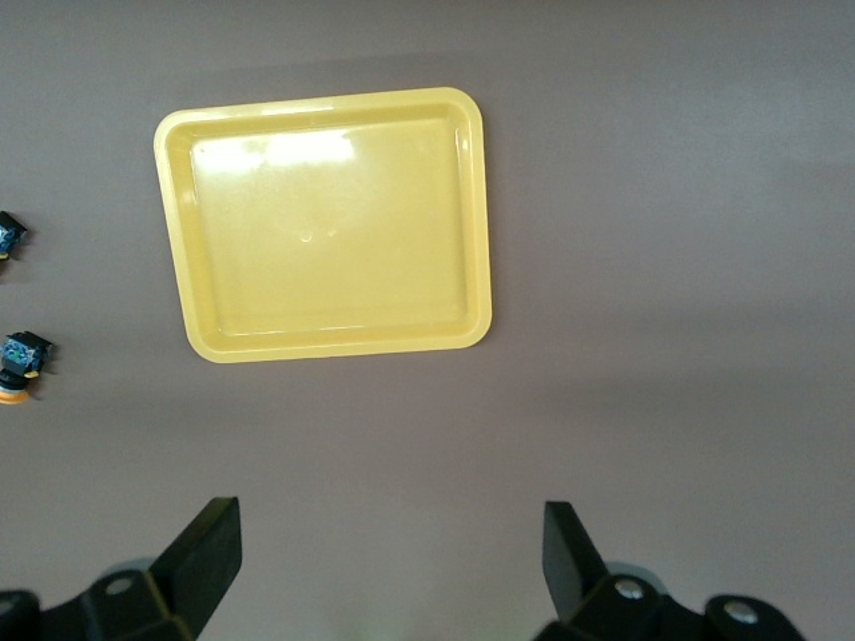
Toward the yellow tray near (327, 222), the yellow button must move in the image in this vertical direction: up.
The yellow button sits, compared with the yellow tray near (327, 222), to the left in the photo.
